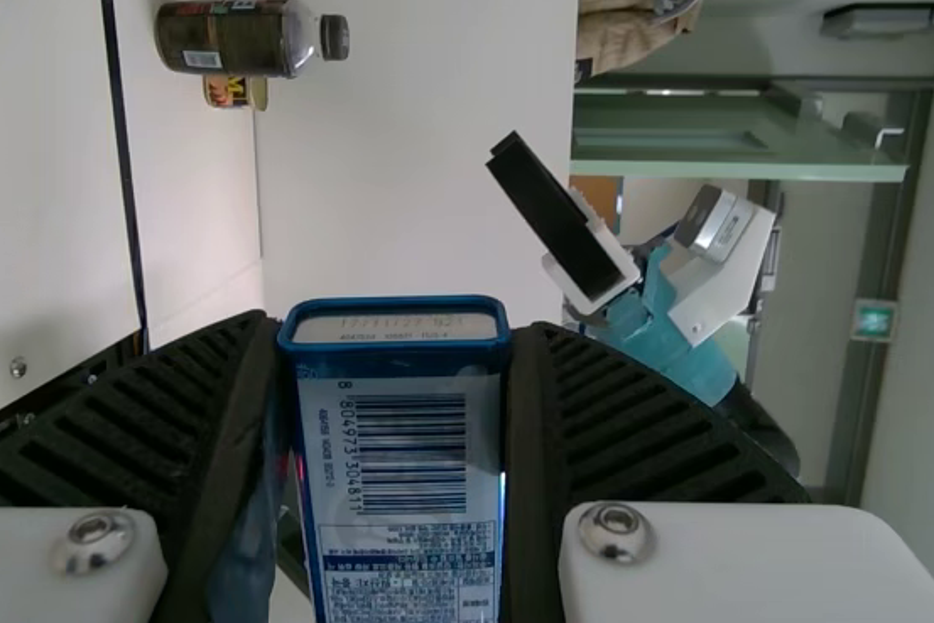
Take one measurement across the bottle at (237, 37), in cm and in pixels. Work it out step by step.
Physical size ≈ 16.9 cm
Edge pixels: (156, 37), (348, 37)
Size in pixels = 348 - 156 = 192 px
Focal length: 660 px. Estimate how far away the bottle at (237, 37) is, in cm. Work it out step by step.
Distance from the camera = focal length * physical size / size in pixels = 660 * 16.9 / 192 = 58.1 cm
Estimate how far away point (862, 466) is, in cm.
278.5
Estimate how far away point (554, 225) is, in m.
0.36
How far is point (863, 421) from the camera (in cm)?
271.3
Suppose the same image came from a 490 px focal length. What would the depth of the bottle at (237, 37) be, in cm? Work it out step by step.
Distance from the camera = focal length * physical size / size in pixels = 490 * 16.9 / 192 = 43.1 cm
